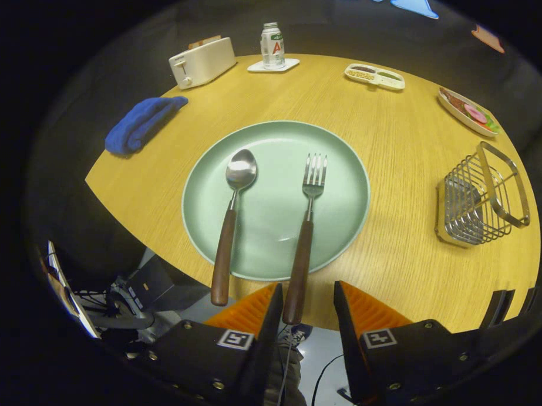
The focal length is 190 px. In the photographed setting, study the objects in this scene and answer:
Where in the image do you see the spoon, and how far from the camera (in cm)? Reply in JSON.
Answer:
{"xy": [232, 218], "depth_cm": 18.3}

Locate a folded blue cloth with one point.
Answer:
[141, 125]

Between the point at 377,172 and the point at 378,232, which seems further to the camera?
the point at 377,172

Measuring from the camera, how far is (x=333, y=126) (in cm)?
26.3

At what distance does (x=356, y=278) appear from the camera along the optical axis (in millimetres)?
163

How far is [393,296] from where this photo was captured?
0.14 meters

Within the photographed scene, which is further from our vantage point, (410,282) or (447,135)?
(447,135)

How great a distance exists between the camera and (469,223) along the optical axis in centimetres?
11.1

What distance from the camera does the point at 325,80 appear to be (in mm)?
356

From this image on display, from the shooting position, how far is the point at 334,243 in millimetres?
169

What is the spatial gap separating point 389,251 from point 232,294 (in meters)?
0.17

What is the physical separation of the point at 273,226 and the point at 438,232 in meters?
0.19

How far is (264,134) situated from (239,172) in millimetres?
78

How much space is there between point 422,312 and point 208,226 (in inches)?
10.40

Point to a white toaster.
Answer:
(201, 62)

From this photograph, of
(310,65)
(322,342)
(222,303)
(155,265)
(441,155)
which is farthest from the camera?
(322,342)

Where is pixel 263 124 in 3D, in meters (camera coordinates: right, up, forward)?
(-0.014, 0.126, 0.250)

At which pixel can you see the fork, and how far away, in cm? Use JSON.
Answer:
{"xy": [306, 224], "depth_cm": 17.9}

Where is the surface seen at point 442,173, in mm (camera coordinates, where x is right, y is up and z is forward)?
(241, 53, 192)

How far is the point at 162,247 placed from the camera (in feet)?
0.72

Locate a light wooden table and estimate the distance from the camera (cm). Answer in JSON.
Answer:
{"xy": [396, 136], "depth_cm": 23.5}

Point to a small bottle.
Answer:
(273, 46)

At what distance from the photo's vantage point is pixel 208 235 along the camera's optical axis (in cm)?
20.1
